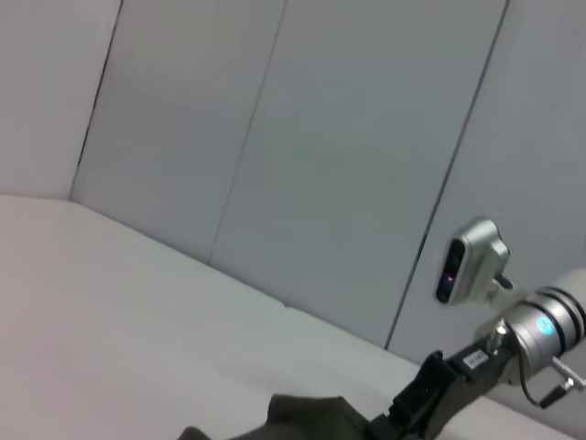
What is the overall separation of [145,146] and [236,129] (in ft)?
0.719

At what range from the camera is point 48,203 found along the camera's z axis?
3.741ft

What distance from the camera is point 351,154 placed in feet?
3.113

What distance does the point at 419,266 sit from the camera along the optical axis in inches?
35.15

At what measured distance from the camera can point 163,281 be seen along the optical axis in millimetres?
887

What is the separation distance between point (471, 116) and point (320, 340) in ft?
1.357

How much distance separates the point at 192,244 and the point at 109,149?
0.290 metres

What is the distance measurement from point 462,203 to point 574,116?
193 millimetres

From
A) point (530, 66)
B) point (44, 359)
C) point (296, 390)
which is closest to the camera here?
point (44, 359)

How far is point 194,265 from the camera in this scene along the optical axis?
1.043 m

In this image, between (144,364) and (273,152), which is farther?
(273,152)

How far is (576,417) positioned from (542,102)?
453 mm

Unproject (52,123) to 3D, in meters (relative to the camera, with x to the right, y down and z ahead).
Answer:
(-0.471, -0.203, 1.132)

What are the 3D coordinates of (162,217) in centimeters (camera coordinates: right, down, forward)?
(-25.2, -1.3, 112.9)

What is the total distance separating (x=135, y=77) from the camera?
1160 millimetres

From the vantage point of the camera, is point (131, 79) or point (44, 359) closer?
point (44, 359)

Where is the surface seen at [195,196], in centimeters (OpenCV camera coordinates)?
(-18.0, -5.4, 109.4)

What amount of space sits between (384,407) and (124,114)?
0.813m

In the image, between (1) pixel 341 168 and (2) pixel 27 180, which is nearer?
(1) pixel 341 168

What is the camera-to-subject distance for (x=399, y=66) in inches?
35.93

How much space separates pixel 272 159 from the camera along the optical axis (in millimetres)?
1017

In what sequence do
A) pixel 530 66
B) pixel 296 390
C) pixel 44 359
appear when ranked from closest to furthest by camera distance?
pixel 44 359 → pixel 296 390 → pixel 530 66

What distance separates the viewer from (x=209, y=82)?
3.547 ft
